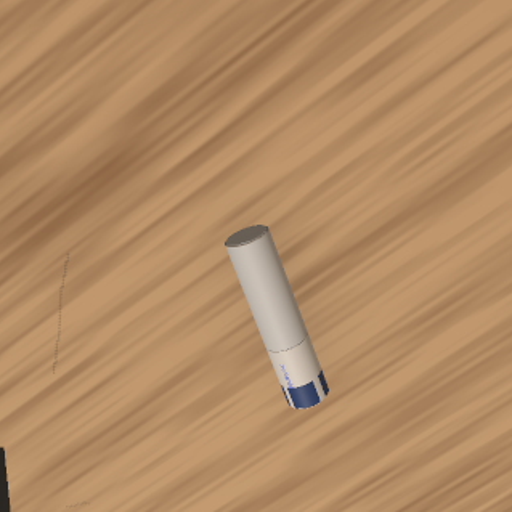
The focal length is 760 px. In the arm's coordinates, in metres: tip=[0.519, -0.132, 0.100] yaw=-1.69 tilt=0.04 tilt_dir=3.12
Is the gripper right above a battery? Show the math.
Battery: pixel (276, 315)
Where the gripper would land: (317, 307)
Error right in the picture ~ -0.009 m
Error up in the picture ~ 0.003 m
Picture right, in the arm's axes = (cos(yaw), sin(yaw)) = (cos(-1.69), sin(-1.69)) = (-0.119, -0.993)
Picture up, in the arm's axes = (-sin(yaw), cos(yaw)) = (0.993, -0.119)
Move = error right * picture right + error up * picture up = -0.009 * (-0.119, -0.993) + 0.003 * (0.993, -0.119) = (0.004, 0.009) m
Target = tip + move = (0.519, -0.132) + (0.004, 0.009) = (0.523, -0.123) m
Distance to move = sqrt(0.004**2 + 0.009**2) = 0.010 m
Lined up (within 0.02 m)? 0.010 < 0.02, so yes
